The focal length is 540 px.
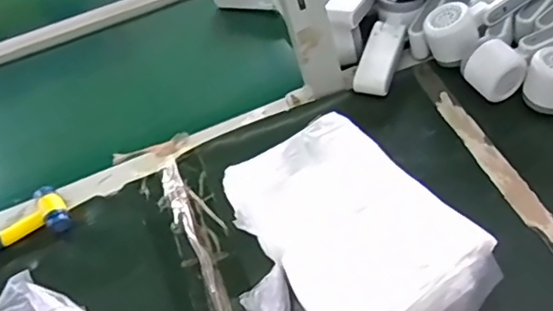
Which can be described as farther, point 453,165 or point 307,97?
point 307,97

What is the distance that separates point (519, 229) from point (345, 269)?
18.3 centimetres

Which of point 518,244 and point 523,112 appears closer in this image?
point 518,244

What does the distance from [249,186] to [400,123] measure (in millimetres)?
202

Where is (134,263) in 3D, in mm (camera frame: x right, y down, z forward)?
(-140, 113, 587)

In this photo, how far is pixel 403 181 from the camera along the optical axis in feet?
1.649

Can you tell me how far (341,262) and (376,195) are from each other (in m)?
0.076

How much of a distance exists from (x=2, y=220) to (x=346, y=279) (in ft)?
1.376

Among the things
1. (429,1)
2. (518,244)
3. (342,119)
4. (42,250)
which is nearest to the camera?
(518,244)

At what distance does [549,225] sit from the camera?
0.481 metres

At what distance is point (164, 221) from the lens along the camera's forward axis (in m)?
0.607

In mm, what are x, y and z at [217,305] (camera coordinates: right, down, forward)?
(-52, 143, 521)

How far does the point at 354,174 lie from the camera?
519 millimetres

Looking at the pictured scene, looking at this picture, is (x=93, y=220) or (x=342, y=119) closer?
(x=342, y=119)

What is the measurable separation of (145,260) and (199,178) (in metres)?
0.102

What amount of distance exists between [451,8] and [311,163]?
257mm

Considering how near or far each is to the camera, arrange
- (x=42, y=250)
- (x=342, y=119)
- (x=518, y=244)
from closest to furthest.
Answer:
(x=518, y=244), (x=342, y=119), (x=42, y=250)

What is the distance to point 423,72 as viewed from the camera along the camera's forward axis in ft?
2.159

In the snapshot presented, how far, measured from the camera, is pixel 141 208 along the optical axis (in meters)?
0.629

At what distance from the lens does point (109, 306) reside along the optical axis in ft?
1.838

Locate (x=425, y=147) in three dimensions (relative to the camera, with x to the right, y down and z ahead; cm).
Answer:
(16.8, -0.9, 58.5)

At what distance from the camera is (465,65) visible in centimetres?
60.8

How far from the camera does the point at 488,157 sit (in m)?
0.552
